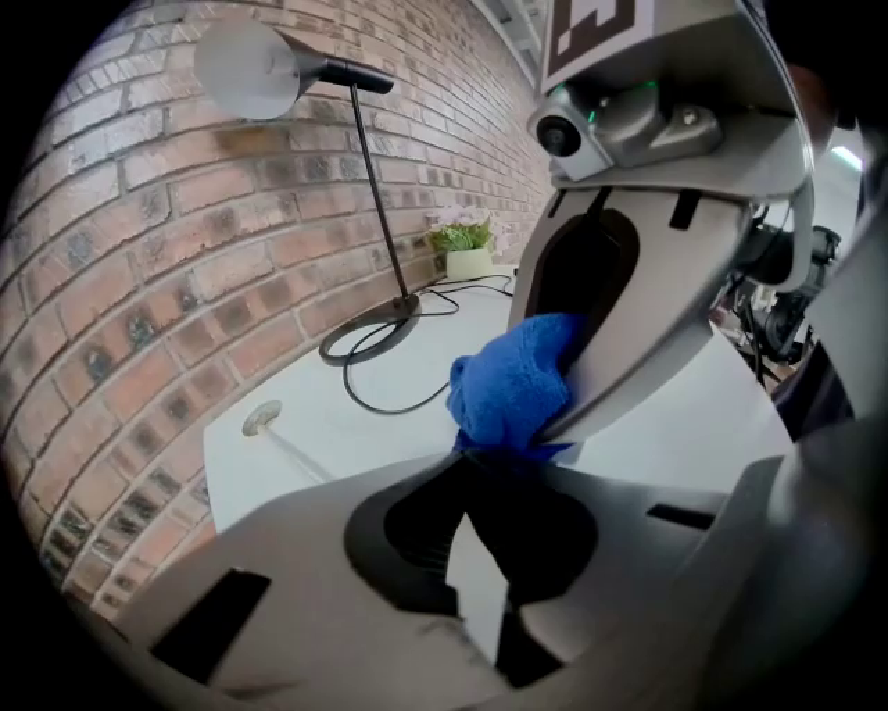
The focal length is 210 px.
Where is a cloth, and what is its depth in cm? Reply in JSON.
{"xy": [512, 390], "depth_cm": 7.6}
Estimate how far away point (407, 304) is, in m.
0.36
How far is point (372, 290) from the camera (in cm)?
40.0
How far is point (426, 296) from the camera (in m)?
0.46
